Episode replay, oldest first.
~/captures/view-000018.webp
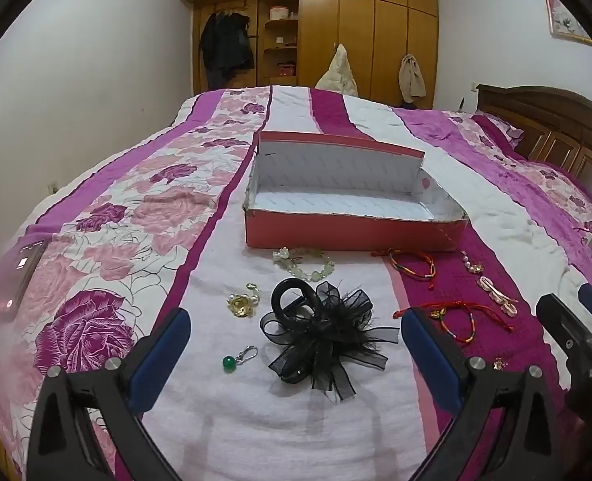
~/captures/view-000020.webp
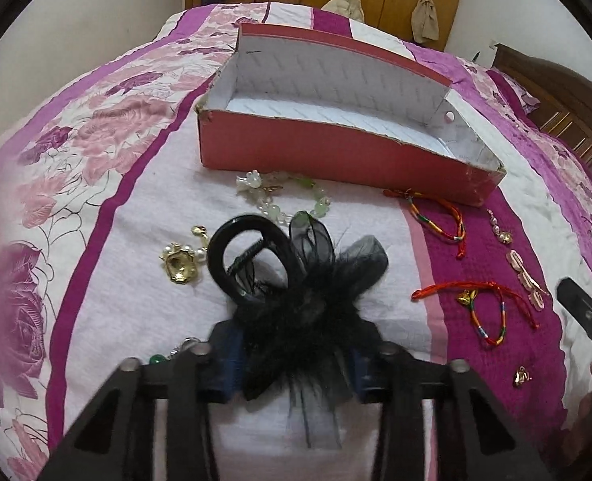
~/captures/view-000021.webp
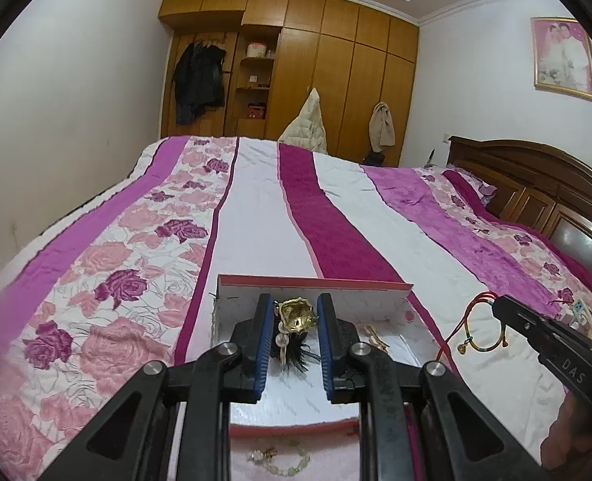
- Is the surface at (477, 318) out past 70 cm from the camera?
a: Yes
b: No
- b: No
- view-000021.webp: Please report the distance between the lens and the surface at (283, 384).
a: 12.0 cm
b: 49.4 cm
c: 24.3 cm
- c: 24.3 cm
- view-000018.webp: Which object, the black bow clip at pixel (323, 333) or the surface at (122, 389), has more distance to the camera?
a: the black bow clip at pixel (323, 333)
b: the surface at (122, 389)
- a: the black bow clip at pixel (323, 333)
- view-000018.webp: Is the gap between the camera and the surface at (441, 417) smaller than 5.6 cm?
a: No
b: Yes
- a: No
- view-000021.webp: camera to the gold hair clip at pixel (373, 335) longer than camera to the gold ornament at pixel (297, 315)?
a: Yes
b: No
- a: Yes
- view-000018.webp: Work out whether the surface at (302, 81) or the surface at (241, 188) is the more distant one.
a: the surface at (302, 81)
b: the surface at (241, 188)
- a: the surface at (302, 81)
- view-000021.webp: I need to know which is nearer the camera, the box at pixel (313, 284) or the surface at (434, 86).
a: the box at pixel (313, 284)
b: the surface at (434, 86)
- a: the box at pixel (313, 284)
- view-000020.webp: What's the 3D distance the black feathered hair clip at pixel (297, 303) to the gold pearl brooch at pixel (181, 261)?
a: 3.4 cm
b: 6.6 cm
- b: 6.6 cm
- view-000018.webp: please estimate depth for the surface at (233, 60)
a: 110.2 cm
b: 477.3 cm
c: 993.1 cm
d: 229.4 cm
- d: 229.4 cm
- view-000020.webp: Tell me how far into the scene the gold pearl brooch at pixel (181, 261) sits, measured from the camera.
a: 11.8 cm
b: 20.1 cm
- a: 11.8 cm
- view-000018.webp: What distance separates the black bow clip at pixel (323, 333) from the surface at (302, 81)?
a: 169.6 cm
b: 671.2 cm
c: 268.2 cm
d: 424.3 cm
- c: 268.2 cm
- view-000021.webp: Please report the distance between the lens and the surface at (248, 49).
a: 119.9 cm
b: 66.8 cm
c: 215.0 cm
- c: 215.0 cm
